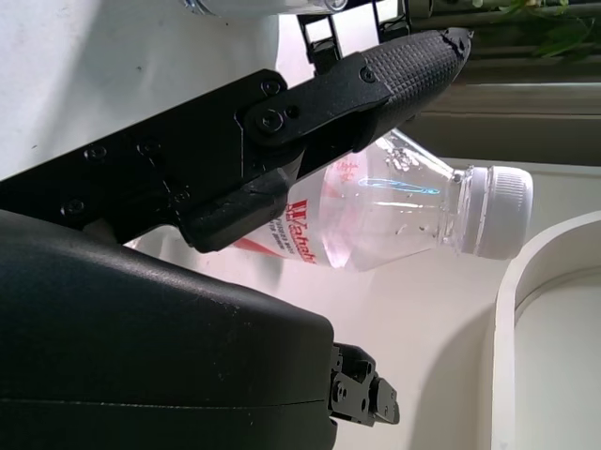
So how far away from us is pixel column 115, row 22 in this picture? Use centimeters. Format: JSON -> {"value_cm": 16.7}
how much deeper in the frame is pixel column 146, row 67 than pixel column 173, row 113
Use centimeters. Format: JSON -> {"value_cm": 11.0}
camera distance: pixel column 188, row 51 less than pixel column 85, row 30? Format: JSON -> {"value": false}
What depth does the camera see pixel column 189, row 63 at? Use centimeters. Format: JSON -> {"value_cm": 21.3}
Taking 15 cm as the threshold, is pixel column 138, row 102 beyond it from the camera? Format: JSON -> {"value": true}
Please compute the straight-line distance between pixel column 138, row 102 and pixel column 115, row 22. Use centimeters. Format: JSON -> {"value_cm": 3.6}
